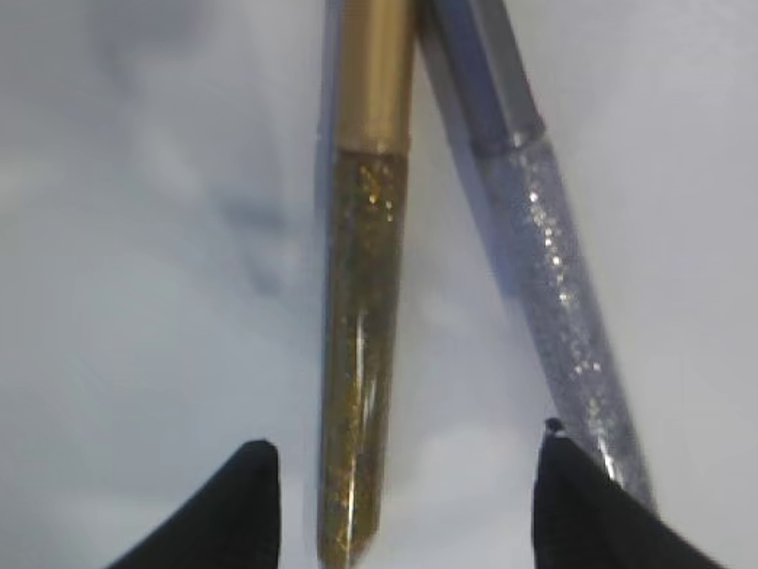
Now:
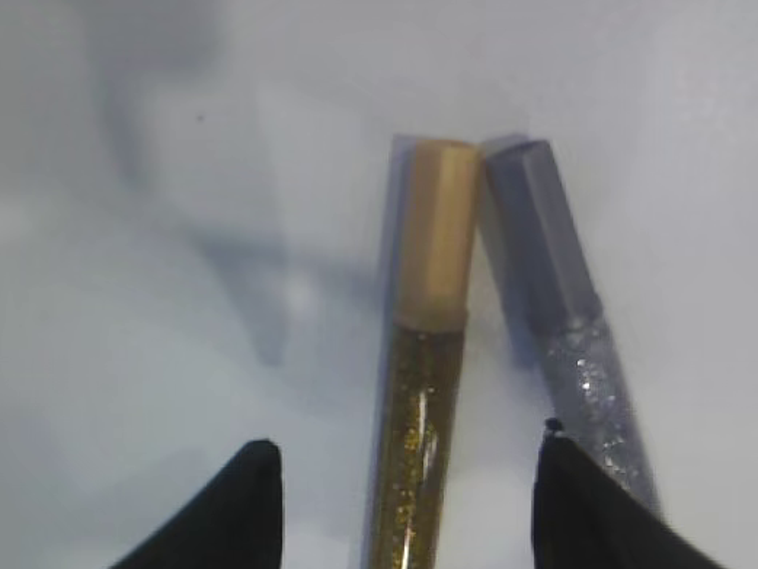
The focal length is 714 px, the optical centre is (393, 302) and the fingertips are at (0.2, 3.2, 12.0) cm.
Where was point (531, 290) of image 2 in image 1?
[472, 109]
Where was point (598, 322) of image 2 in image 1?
[541, 141]
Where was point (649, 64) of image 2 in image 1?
out of view
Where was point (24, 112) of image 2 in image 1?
out of view
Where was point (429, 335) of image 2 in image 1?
[370, 158]
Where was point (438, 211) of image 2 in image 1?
[374, 23]
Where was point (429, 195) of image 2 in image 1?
[365, 6]
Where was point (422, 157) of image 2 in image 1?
out of view
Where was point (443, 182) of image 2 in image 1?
out of view
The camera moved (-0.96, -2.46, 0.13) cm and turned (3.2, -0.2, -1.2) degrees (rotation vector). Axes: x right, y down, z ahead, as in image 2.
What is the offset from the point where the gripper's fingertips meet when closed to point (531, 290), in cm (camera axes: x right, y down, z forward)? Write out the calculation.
Match in image 1: (472, 109)
Lens distortion: small
With the camera's turn undone = (472, 109) rotated by (-3.2, 0.2, 1.2) degrees = (477, 153)
Parallax in y = 153 - 290 = -137 px
Pixels from centre = 153 - 302 = -149 px
Depth = (focal length × move down - pixels from centre × move ahead) / parallax = (714 × (-2.46) - (-149) × 0.13) / (-137) = (-1756.44 - (-19.37)) / (-137) = -1737.07 / (-137) = 12.7 cm
Right of the camera = (x - centre x) × depth / focal length = (531 - 393) × 12.7 / 714 = 2.5 cm
Down from the camera = (y - centre y) × depth / focal length = (290 - 302) × 12.7 / 714 = -0.2 cm
From the fingertips = (right, down, depth) - fingertips = (2.5, -0.2, 12.7) - (0.2, 3.2, 12.0) = (2.3, -3.4, 0.7) cm
Between the fingers? no
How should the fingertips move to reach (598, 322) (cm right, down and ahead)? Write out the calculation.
Match in image 1: (541, 141)
Lens distortion: small
With the camera's turn undone = (541, 141) rotated by (-3.2, 0.2, 1.2) degrees = (545, 185)
Parallax in y = 185 - 322 = -137 px
Pixels from centre = 185 - 302 = -117 px
Depth = (focal length × move down - pixels from centre × move ahead) / parallax = (714 × (-2.46) - (-117) × 0.13) / (-137) = (-1756.44 - (-15.21)) / (-137) = -1741.23 / (-137) = 12.7 cm
Right of the camera = (x - centre x) × depth / focal length = (598 - 393) × 12.7 / 714 = 3.6 cm
Down from the camera = (y - centre y) × depth / focal length = (322 - 302) × 12.7 / 714 = 0.4 cm
From the fingertips = (right, down, depth) - fingertips = (3.6, 0.4, 12.7) - (0.2, 3.2, 12.0) = (3.4, -2.8, 0.7) cm
Between the fingers? no
